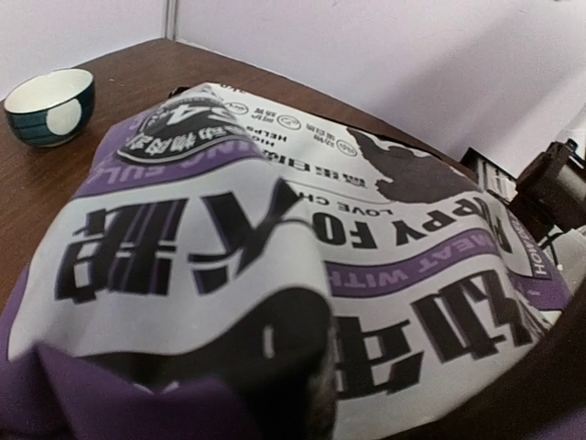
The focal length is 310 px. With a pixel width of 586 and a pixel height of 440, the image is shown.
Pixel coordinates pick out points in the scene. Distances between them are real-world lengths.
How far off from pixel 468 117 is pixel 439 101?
0.191 feet

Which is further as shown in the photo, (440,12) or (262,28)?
(262,28)

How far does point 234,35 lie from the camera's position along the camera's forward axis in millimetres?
554

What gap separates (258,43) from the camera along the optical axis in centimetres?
54.7

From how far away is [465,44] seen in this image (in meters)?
0.386

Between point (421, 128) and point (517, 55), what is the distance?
0.222 meters

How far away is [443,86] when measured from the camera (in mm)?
448

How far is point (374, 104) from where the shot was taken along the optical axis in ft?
1.726

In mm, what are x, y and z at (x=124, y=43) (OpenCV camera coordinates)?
(-379, -396, 503)

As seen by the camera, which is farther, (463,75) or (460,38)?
(463,75)

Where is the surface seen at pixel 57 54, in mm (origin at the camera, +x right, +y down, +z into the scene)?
(-444, -317, 376)

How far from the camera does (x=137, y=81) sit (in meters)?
0.398

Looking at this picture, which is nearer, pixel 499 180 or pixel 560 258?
pixel 560 258

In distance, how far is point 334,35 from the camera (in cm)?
47.6

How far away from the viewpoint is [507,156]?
46.3cm

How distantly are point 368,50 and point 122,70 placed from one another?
42.6cm

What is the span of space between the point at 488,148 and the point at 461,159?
55mm

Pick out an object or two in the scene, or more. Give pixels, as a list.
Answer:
- bag (275,211)
